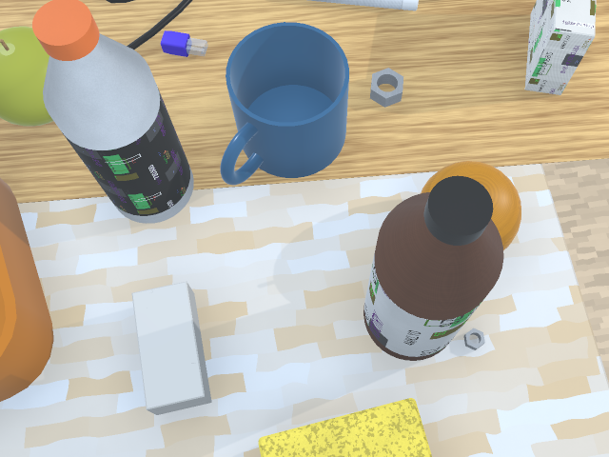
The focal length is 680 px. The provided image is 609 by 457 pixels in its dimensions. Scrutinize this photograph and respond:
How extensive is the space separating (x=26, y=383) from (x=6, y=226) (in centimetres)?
10.9

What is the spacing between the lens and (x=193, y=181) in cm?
53.4

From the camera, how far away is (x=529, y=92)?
557mm

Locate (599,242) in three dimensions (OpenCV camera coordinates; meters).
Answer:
(0.562, 0.026, 1.274)

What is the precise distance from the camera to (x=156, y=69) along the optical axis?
574 millimetres

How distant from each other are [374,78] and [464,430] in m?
0.280

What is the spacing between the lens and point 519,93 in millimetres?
557

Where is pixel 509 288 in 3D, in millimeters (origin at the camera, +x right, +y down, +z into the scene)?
(151, 44, 496)

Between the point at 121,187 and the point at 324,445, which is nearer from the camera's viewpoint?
the point at 324,445

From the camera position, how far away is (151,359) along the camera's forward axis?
0.453m

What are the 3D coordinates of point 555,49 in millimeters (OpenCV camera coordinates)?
(188, -135, 503)

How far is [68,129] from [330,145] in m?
0.191

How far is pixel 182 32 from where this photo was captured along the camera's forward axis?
22.48 inches

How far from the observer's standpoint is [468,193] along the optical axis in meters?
0.311

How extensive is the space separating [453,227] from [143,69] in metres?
0.211

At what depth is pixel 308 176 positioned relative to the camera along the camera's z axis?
0.534 meters

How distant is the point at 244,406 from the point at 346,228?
0.492 feet

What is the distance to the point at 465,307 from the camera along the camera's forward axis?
0.352 m

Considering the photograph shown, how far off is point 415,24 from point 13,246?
0.368 meters
